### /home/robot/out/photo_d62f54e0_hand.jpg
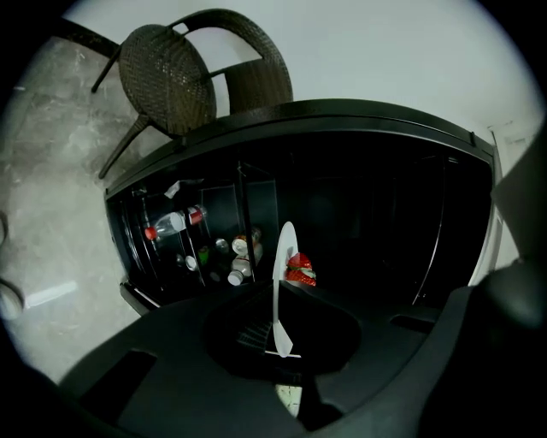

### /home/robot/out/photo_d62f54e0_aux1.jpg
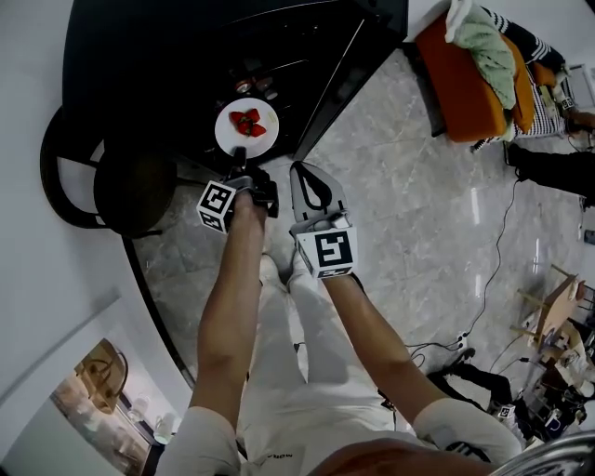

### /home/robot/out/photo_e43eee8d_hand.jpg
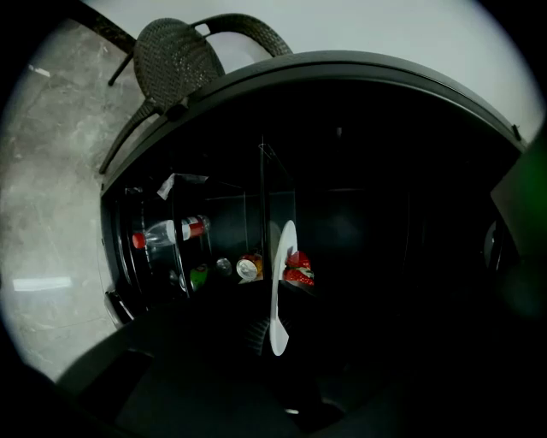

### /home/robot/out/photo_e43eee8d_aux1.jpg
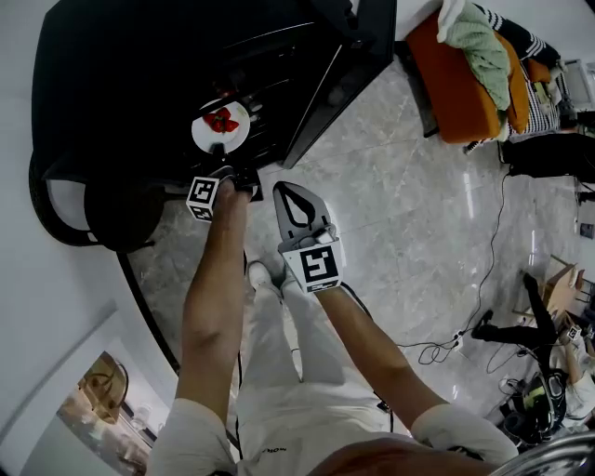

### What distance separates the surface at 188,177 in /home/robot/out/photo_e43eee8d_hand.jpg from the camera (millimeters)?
169 millimetres

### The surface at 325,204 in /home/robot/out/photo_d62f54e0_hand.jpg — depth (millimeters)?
390 millimetres

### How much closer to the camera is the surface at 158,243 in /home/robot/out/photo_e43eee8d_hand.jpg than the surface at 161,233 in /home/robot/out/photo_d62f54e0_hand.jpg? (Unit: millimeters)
53 millimetres

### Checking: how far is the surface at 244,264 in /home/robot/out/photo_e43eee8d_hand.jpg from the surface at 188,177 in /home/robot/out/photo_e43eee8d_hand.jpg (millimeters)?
222 millimetres

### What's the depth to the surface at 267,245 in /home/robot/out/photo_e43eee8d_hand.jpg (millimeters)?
119 millimetres

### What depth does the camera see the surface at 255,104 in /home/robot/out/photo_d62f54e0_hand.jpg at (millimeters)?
419 millimetres

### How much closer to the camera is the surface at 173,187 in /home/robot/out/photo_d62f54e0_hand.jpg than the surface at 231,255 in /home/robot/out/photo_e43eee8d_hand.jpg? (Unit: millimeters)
183 millimetres

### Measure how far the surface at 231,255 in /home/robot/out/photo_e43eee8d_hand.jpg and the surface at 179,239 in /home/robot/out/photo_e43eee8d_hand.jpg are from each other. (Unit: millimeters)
256 millimetres

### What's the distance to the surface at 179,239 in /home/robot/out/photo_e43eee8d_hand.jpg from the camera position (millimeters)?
160 millimetres

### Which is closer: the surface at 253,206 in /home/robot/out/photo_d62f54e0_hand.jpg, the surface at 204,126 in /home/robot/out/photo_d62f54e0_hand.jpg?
the surface at 204,126 in /home/robot/out/photo_d62f54e0_hand.jpg

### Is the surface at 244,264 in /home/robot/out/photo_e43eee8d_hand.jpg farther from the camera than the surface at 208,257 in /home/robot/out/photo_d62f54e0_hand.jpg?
no

